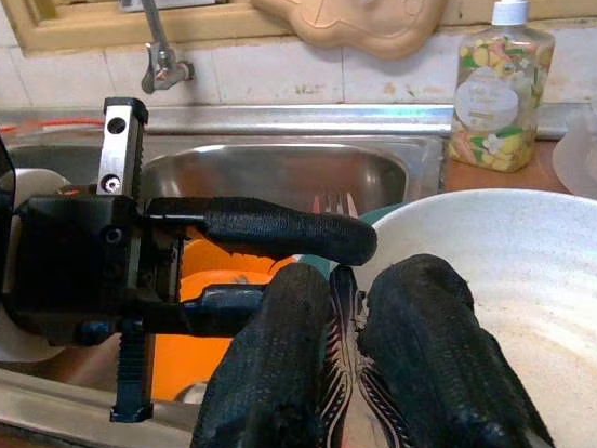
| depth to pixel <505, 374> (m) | 0.06 |
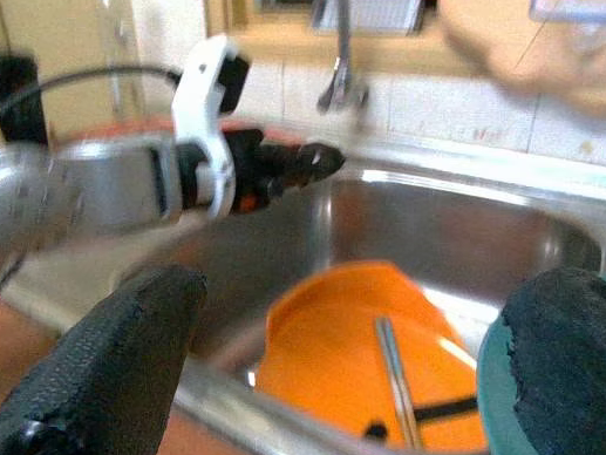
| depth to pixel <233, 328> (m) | 0.52 |
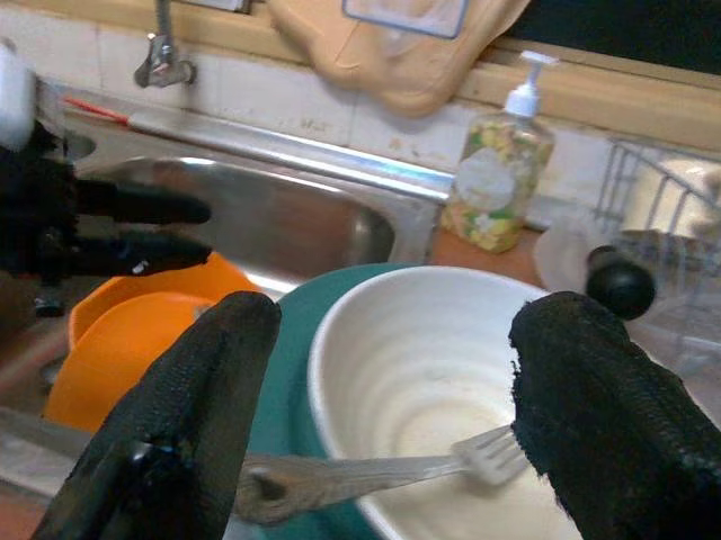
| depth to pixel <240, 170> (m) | 0.54 |
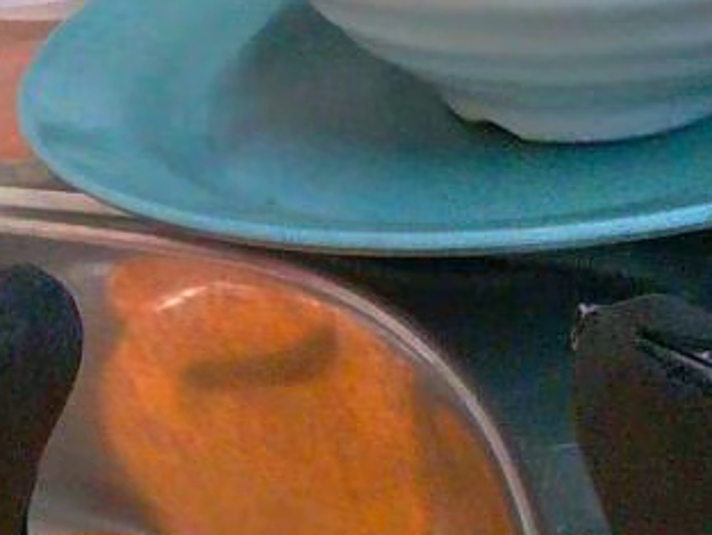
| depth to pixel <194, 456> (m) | 0.28 |
